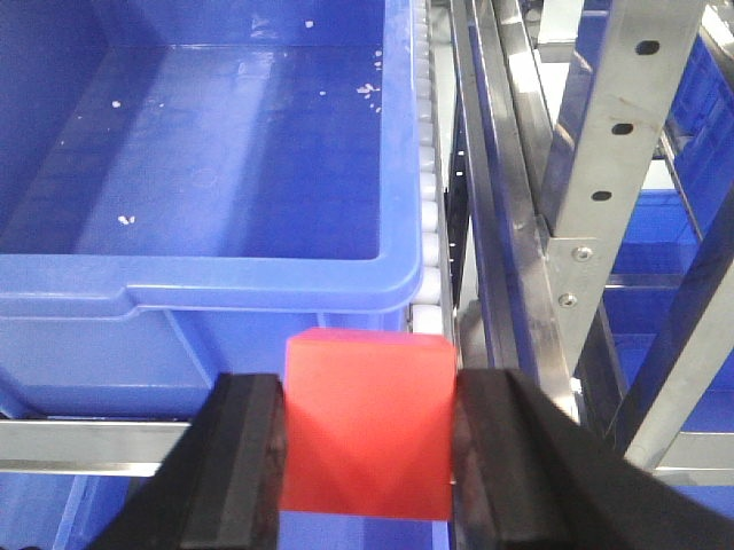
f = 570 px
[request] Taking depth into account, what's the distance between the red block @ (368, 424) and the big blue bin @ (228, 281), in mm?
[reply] They're about 137 mm apart.
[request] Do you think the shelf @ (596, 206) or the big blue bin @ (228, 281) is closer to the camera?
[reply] The big blue bin is nearer the lens.
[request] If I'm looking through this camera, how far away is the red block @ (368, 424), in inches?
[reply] Approximately 4.3 in.
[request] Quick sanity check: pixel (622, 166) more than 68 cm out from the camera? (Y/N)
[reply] N
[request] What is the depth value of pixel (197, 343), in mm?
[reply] Pixel (197, 343) sits about 292 mm away.
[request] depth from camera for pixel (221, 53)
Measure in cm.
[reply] Pixel (221, 53) sits about 65.2 cm away.
